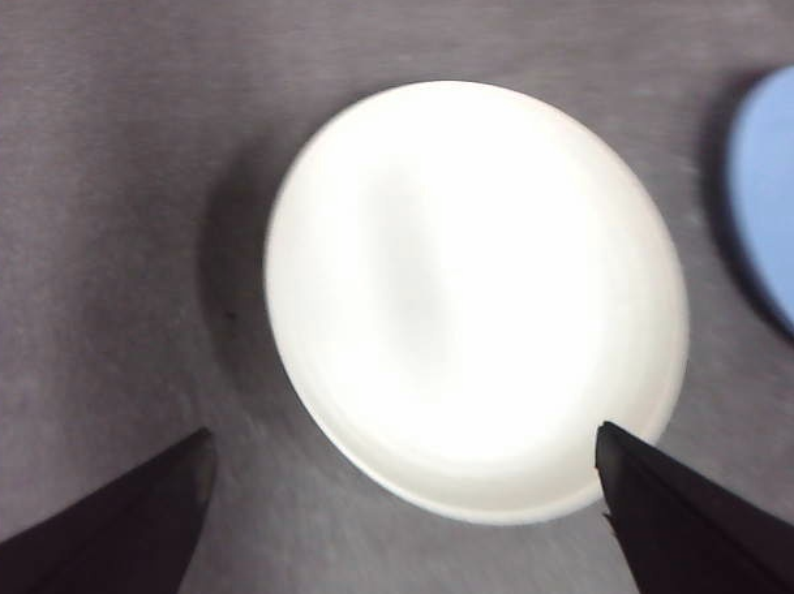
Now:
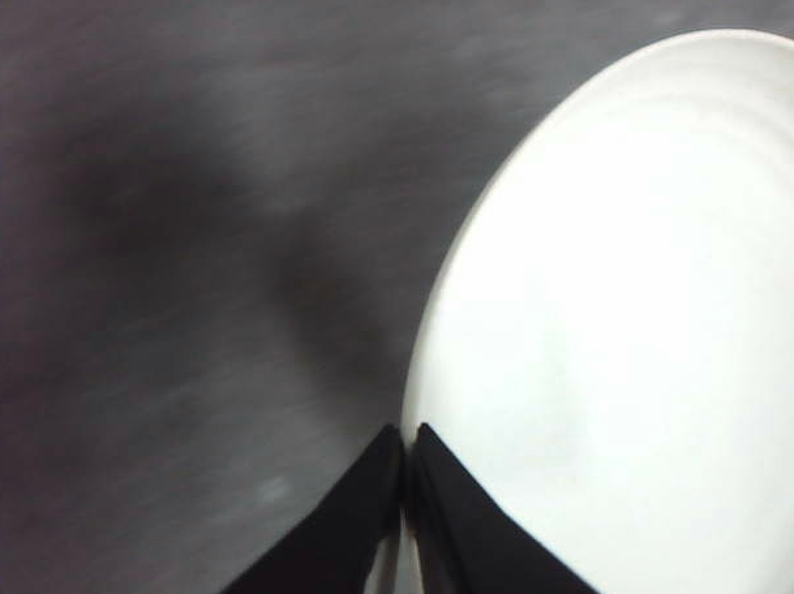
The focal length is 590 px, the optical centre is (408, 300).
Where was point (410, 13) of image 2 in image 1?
out of view
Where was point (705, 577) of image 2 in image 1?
out of view
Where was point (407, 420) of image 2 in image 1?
moved
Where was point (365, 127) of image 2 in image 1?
out of view
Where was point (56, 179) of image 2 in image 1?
out of view
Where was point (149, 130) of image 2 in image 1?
out of view
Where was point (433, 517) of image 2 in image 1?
on the gripper
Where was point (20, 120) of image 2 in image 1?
out of view
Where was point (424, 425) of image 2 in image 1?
on the gripper
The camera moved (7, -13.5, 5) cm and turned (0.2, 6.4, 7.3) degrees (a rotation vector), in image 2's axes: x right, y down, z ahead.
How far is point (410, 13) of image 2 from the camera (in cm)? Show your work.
Same point in image 1: out of view, so can't triangulate
Depth ≈ 36.1 cm
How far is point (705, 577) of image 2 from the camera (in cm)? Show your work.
Same point in image 1: out of view, so can't triangulate
Depth ≈ 16.8 cm
